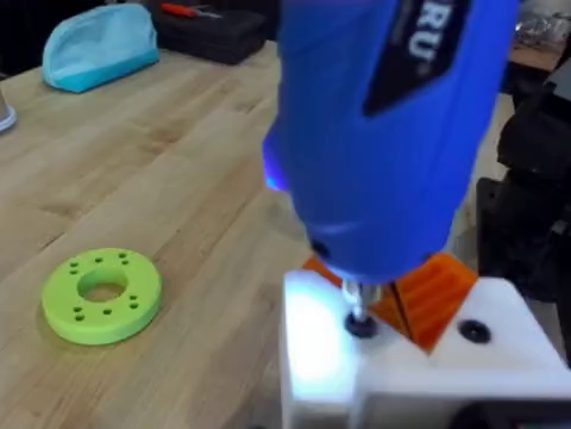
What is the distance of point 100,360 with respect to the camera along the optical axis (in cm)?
30.1

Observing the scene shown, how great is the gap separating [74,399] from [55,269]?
12.6cm

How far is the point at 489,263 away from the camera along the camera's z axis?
1.421 feet

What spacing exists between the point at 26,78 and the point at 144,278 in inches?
19.79

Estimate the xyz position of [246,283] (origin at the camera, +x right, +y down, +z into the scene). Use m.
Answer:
(-0.034, 0.061, 0.382)

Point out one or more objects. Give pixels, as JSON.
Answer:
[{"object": "screw", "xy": [359, 322]}]

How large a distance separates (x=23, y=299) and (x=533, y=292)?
0.442m

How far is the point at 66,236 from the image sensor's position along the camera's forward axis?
0.395 metres

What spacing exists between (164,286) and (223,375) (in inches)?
3.86

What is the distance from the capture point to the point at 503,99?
852 millimetres

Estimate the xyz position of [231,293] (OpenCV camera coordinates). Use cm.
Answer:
(-4.7, 6.8, 36.9)

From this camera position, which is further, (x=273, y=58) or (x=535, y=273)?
(x=273, y=58)

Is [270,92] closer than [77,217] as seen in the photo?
No

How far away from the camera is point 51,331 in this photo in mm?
313

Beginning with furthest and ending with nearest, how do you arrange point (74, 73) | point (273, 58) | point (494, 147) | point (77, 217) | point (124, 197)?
point (273, 58) → point (494, 147) → point (74, 73) → point (124, 197) → point (77, 217)

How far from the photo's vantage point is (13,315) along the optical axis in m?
0.319

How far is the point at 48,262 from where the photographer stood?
14.44 inches

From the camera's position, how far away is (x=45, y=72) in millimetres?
609
